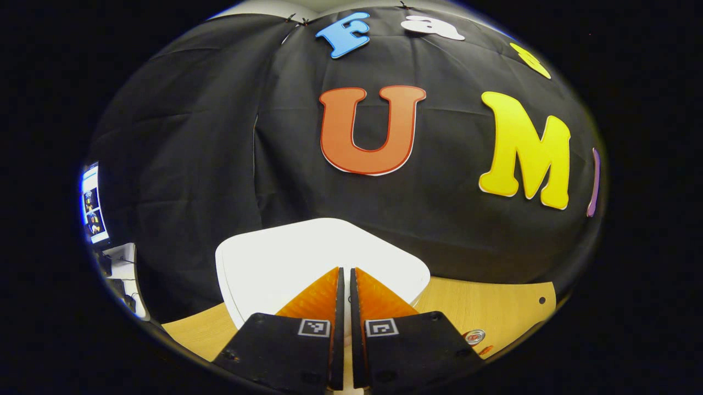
Q: What's the depth of the spot at [312, 83] in this frame?
A: 46.3 centimetres
Q: Based on this photo, what's the distance between the spot at [312, 83] and the spot at [483, 154]?
A: 57.5 centimetres
Q: What is the range offset of the spot at [204, 185] behind the spot at [483, 154]?
A: 14.3 centimetres
Q: How far from the camera would you say the spot at [256, 207] is?
A: 63.7 centimetres
Q: Looking at this photo, is the spot at [213, 222] or the spot at [361, 123] farther from where the picture was taken?
A: the spot at [213, 222]
